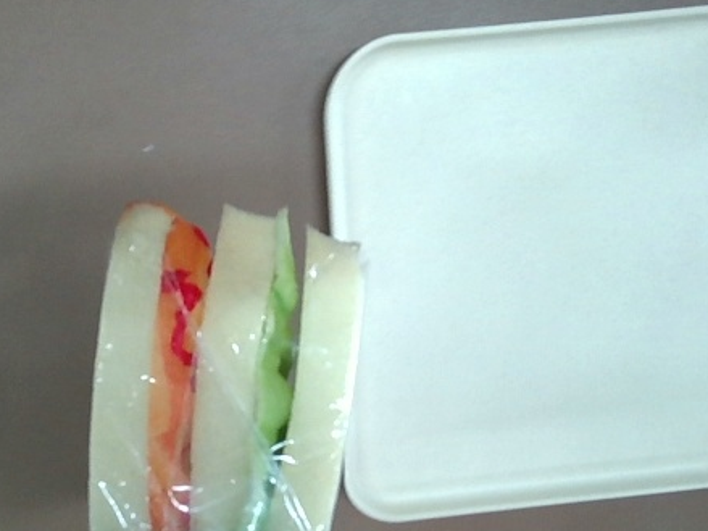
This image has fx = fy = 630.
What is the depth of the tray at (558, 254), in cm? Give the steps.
Real size ≈ 27.4 cm
Edge pixels: (551, 22), (579, 500)
Apparent size = √((579 − 551)² + (500 − 22)²) = 479 px
Distance = focal length × real size ÷ apparent size = 630 × 27.4 ÷ 479 = 36.0 cm
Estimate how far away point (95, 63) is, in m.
0.29
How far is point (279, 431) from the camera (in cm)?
11.8
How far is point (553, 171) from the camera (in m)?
0.32
